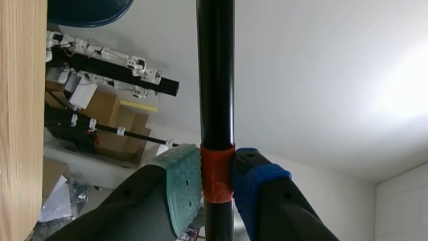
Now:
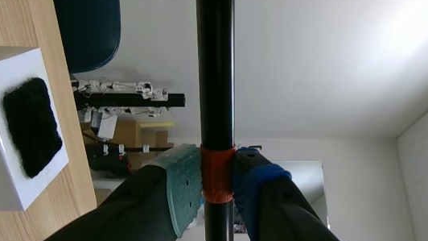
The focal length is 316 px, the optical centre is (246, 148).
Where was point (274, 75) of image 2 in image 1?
[280, 90]
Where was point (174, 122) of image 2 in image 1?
[158, 109]
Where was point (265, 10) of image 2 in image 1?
[295, 19]
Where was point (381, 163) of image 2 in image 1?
[357, 205]
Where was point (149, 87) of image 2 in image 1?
[142, 64]
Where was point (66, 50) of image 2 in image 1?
out of view
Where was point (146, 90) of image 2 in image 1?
[138, 67]
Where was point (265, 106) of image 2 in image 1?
[259, 118]
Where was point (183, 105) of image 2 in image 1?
[174, 94]
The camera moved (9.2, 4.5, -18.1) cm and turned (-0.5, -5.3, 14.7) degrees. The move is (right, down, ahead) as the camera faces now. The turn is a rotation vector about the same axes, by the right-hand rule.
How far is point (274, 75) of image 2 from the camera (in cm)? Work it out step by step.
Match in image 1: (280, 90)
Lens distortion: small
Corrected for the turn = (280, 90) rotated by (0.5, 5.3, -14.7) degrees = (293, 76)
Shift in x = 293 − 274 = 19 px
Pixels from centre = 293 − 246 = 47 px
Depth = (focal length × move right − pixels from centre × move ahead) ÷ shift = (316 × 9.2 − 47 × (-18.1)) ÷ 19 = (2907.2 − (-850.7)) ÷ 19 = 3757.9 ÷ 19 = 197.8 cm
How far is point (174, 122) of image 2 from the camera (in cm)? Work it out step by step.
Match in image 1: (158, 109)
Lens distortion: small
Corrected for the turn = (158, 109) rotated by (0.5, 5.3, -14.7) degrees = (181, 127)
Shift in x = 181 − 174 = 7 px, too small to triangulate
Depth ≈ 246.9 cm
